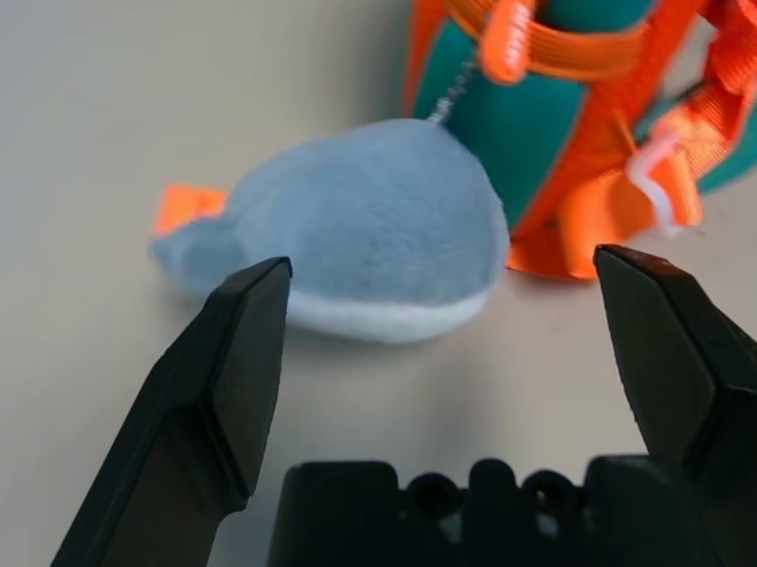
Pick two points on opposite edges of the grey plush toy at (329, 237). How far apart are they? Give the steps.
True size ≈ 6.2 cm
Edge pixels: (303, 144), (359, 340)
Size in pixels = √((359 − 303)² + (340 − 144)²) = 204 px
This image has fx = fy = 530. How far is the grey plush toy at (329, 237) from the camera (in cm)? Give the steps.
Distance from the camera = focal length × true size / size in pixels = 530 × 6.2 / 204 = 16.1 cm
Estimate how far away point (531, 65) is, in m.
0.153
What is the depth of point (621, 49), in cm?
15.0
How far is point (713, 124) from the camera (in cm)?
19.1
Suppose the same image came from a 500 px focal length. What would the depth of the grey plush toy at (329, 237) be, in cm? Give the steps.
Distance from the camera = focal length × true size / size in pixels = 500 × 6.2 / 204 = 15.2 cm
